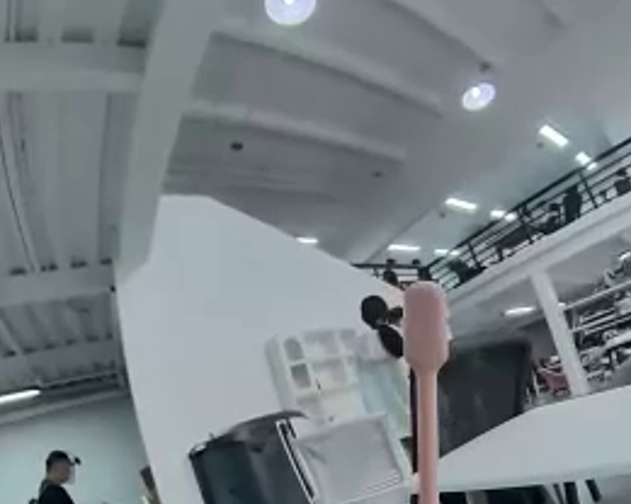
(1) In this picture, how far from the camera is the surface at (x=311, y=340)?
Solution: 381 cm
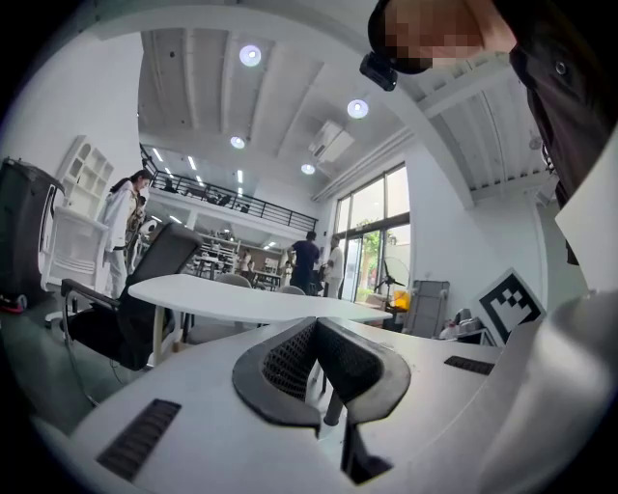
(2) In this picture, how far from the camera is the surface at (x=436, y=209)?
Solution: 226 cm
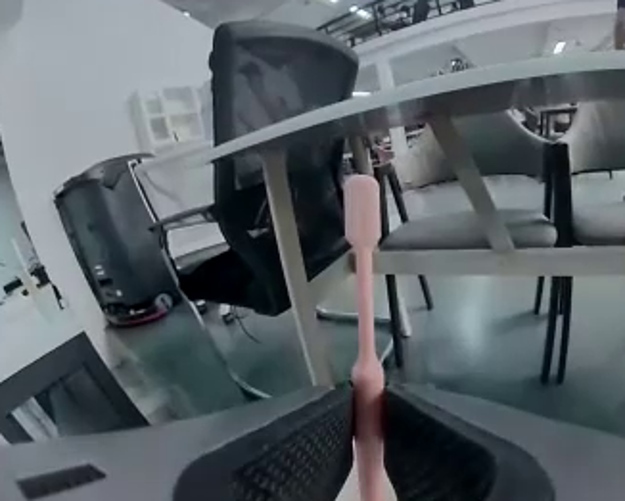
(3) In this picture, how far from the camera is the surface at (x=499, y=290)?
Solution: 106 cm
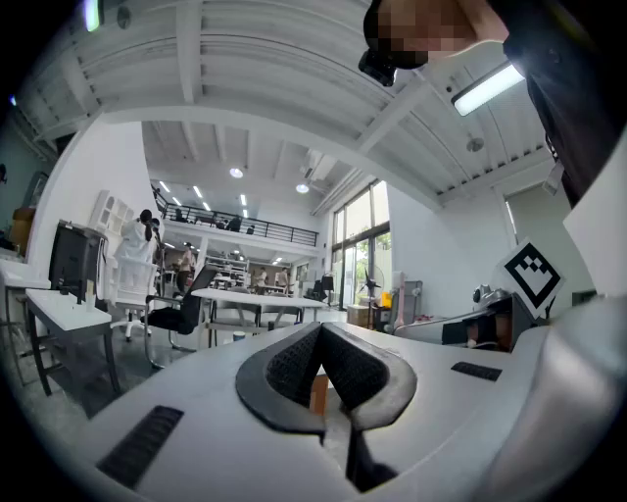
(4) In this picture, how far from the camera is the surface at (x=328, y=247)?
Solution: 644 cm
